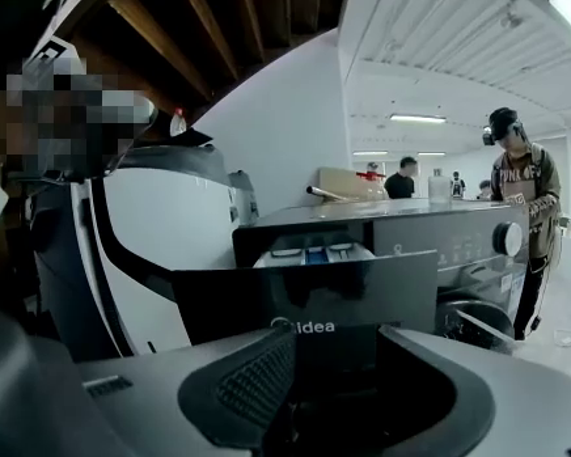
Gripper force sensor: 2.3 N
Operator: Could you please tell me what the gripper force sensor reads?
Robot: 2.3 N
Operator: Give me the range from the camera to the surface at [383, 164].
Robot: 5.44 m
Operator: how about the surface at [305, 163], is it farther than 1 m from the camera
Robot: Yep
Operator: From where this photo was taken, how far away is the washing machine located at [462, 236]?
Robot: 0.22 m
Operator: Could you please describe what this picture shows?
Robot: A wide-angle view from a gripper shows a dark grey Midea washing machine with its detergent drawer pulled open, in a bright room with several people in the background.
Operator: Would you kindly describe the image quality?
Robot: Slightly soft, with strong fisheye distortion and a pixelated patch at upper left.
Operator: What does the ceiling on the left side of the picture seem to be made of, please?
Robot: It seems to be made of wooden beams.
